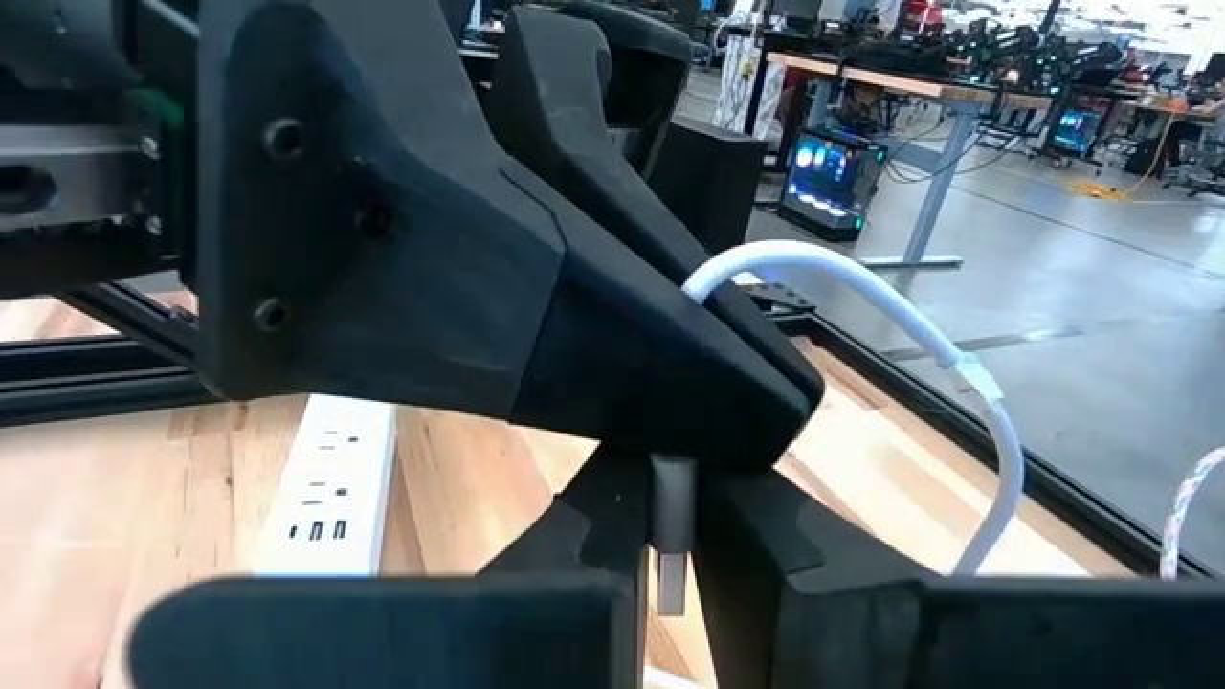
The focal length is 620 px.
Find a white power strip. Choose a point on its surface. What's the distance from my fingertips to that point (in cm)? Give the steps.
Where the fingertips would meet: pixel (669, 444), depth: about 10.9 cm
White power strip: pixel (320, 536), depth: about 28.1 cm
Forward = object depth - fingertip depth = 28.1 - 10.9 = 17.2 cm
Right of the fingertips: about -14.2 cm
Down from the fingertips: about 7.2 cm
Distance = sqrt(forward^2 + right^2 + down^2) = sqrt(17.2^2 + (-14.2)^2 + 7.2^2) = 23.4 cm
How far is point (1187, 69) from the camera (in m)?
4.092
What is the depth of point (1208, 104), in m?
4.061
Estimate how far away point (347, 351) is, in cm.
9.0
